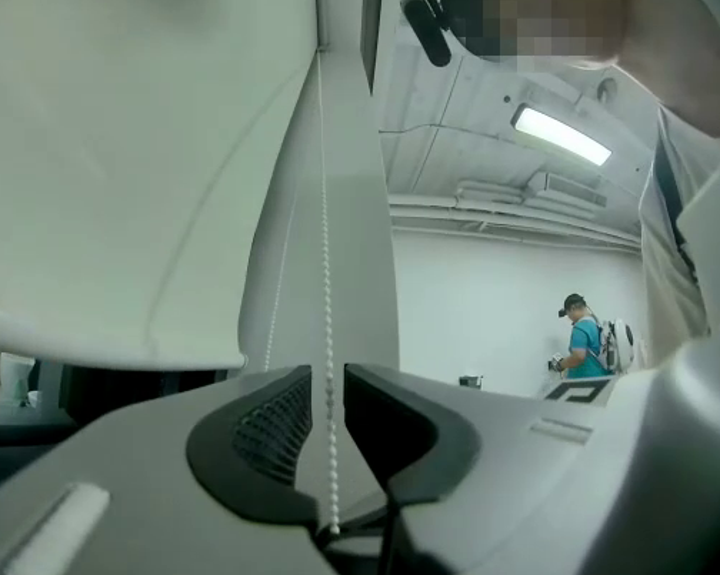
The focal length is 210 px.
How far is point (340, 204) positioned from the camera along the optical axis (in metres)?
0.354

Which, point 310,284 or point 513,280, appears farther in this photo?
point 513,280

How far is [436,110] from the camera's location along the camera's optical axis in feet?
4.246

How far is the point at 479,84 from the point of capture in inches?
41.61

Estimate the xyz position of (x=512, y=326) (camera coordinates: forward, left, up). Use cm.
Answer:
(208.6, -160.3, -43.0)

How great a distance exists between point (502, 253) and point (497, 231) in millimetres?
258

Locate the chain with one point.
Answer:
(326, 256)

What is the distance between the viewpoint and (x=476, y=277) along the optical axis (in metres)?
2.203

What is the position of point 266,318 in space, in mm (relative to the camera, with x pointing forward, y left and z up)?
(280, 128, -46)

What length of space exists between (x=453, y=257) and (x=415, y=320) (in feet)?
2.708

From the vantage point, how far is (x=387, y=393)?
79 mm

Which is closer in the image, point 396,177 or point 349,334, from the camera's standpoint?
point 349,334

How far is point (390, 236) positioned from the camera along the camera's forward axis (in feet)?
1.124

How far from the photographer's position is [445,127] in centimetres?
143.4

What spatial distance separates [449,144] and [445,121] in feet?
0.778

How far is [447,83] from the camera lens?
108.1 cm

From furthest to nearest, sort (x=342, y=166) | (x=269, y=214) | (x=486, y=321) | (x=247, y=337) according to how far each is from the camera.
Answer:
(x=486, y=321), (x=342, y=166), (x=269, y=214), (x=247, y=337)

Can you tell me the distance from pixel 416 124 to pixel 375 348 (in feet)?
6.010
